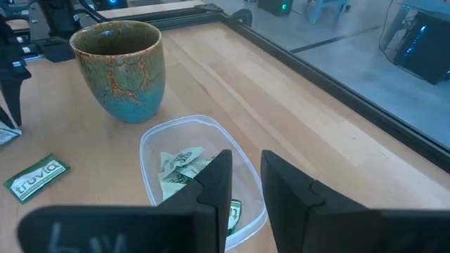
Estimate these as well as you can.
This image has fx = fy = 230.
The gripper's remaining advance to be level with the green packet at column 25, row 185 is 0.107 m.
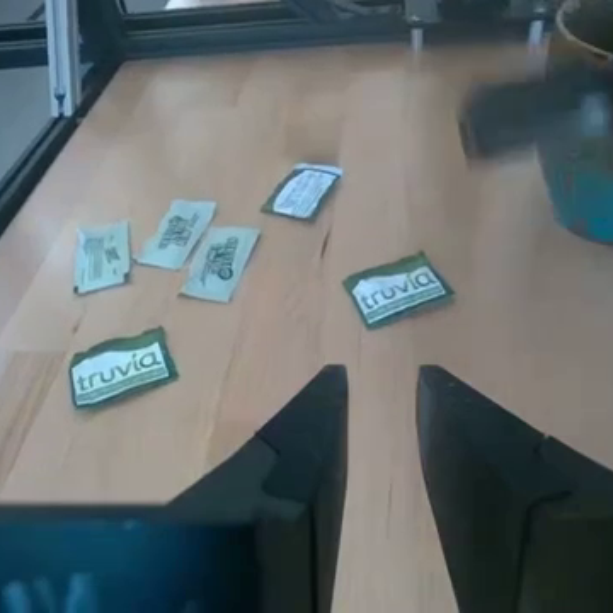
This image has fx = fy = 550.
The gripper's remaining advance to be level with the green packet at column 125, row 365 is 0.162 m.
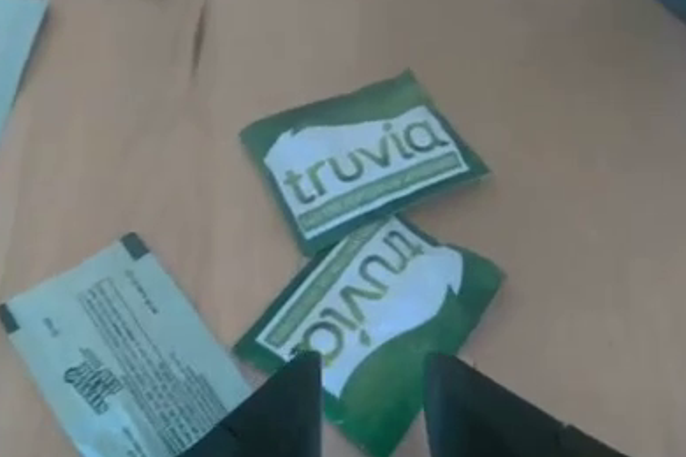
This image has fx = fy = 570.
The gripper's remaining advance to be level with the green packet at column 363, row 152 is 0.051 m.
